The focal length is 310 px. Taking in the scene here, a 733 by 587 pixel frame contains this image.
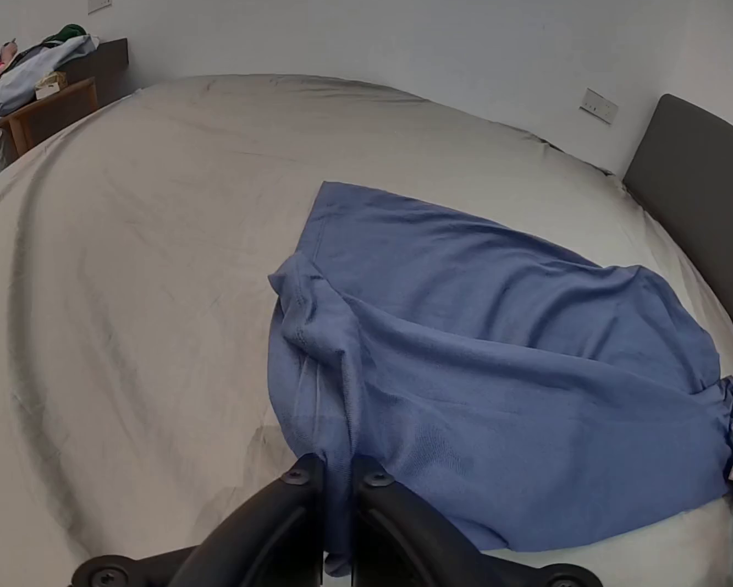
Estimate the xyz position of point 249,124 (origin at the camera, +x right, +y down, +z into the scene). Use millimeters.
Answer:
(-220, -334, 526)

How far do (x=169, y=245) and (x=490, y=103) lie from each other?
1215 millimetres

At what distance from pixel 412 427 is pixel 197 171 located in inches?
15.93

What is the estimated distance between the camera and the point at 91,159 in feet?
1.22

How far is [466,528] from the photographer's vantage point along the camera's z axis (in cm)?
12.5

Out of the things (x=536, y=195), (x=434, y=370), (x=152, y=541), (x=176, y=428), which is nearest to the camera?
(x=152, y=541)

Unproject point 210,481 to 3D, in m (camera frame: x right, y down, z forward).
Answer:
(-0.084, 0.101, 0.135)

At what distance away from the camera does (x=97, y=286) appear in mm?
205

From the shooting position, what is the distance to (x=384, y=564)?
58mm

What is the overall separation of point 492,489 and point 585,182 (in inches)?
37.99

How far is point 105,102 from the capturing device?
2.796ft

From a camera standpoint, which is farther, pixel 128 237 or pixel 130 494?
pixel 128 237

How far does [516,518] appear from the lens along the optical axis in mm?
128

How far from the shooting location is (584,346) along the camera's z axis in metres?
0.26

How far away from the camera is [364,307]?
8.46 inches

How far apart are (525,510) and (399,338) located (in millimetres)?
133

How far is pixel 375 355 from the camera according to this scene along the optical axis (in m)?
0.19

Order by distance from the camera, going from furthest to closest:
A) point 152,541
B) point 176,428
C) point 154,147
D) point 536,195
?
point 536,195, point 154,147, point 176,428, point 152,541

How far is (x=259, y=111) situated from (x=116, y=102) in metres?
0.65

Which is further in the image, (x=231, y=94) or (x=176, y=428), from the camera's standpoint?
(x=231, y=94)

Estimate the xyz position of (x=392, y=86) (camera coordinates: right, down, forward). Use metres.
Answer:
(0.110, -0.780, 1.020)

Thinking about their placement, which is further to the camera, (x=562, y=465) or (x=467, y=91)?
(x=467, y=91)

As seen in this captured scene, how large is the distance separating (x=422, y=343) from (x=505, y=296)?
138 millimetres
